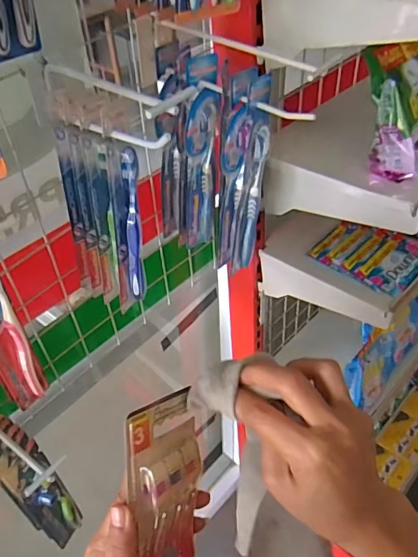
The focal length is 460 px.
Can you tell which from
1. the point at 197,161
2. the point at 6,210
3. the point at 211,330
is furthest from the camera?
the point at 211,330

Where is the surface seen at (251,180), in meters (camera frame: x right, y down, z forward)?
(0.047, -0.109, 0.536)

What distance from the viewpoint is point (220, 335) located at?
110.0cm

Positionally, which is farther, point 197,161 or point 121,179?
point 197,161

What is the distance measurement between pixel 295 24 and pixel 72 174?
0.280 metres

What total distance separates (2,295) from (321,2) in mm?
413

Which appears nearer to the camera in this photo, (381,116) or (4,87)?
(4,87)

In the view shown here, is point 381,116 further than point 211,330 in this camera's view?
No

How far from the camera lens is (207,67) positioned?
0.514 metres

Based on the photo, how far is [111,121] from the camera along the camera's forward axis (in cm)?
42.6

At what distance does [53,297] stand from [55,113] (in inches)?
8.95

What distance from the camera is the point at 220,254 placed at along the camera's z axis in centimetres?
61.8

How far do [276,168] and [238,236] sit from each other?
0.109 meters

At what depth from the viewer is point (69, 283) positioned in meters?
0.582

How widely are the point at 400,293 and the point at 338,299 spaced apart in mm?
83

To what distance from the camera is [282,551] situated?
362 millimetres

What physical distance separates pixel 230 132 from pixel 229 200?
0.084 m

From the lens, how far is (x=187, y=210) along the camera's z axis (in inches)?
24.40

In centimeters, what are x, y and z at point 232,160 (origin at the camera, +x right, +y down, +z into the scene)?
(2.5, -12.9, 53.1)

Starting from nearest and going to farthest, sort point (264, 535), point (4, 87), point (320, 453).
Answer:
point (320, 453) → point (264, 535) → point (4, 87)

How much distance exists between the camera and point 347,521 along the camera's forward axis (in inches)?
10.81

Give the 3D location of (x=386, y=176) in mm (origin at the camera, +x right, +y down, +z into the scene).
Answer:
(209, -119, 567)

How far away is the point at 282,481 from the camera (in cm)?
28.4
